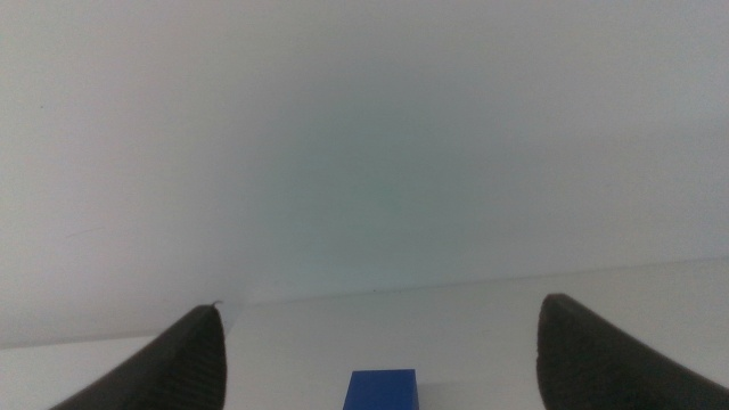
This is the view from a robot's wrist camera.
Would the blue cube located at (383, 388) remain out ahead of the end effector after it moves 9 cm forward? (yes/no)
yes

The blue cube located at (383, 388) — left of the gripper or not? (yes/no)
no

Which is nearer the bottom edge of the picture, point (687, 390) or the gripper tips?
point (687, 390)

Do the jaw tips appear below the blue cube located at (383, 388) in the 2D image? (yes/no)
no

